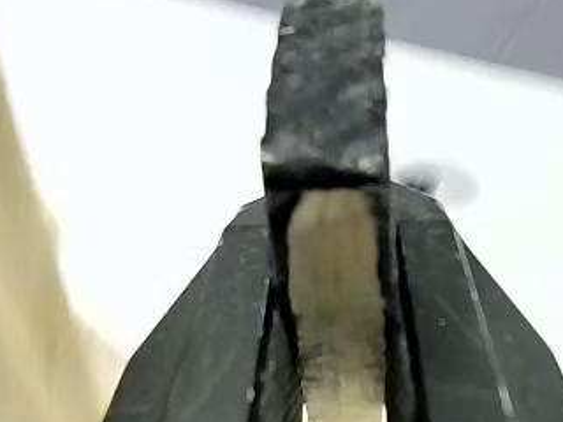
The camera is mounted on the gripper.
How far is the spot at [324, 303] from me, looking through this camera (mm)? 64 mm
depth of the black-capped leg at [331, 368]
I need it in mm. 73 mm
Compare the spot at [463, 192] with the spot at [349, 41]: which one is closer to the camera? The spot at [349, 41]
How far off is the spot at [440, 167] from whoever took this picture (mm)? 327 mm
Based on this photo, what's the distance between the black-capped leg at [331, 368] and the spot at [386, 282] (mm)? 18 mm
